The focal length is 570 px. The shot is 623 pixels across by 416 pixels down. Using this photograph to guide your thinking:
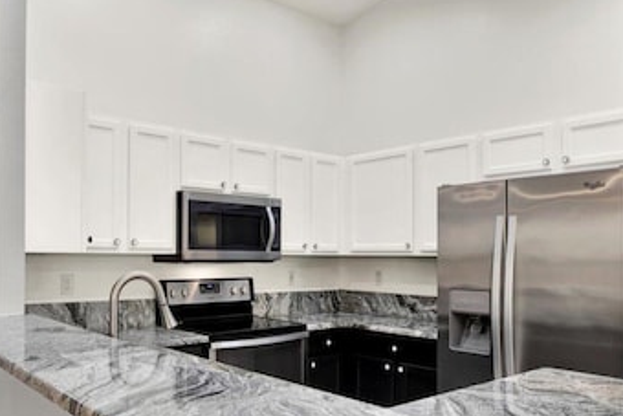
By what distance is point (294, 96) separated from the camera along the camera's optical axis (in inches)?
185

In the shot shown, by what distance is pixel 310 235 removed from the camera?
436 centimetres

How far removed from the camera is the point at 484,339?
312 cm

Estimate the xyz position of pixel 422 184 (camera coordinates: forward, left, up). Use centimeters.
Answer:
(418, -76, 15)

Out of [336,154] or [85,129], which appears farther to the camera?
[336,154]

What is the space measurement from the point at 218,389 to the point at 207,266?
9.57 ft

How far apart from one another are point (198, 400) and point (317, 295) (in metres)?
3.74

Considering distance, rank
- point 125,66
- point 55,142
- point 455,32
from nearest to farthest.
point 55,142 < point 125,66 < point 455,32

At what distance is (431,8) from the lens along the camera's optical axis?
178 inches

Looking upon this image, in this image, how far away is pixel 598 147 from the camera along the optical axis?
11.6 feet

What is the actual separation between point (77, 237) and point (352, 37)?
299 centimetres

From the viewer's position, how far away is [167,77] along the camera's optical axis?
391 cm

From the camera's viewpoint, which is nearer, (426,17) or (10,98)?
(10,98)

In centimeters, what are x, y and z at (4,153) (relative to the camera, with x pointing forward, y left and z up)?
(248, 139, 25)

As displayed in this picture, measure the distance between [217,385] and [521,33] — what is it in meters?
3.63

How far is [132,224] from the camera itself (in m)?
3.34

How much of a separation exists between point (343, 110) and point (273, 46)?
0.83m

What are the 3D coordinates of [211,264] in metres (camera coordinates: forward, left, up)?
(4.07, 0.73, -0.41)

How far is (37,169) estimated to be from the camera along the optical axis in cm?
293

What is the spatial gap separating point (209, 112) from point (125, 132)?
89 cm

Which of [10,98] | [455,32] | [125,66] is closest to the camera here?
[10,98]

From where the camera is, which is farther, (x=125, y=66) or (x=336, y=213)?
(x=336, y=213)

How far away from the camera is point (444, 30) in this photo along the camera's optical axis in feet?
14.6
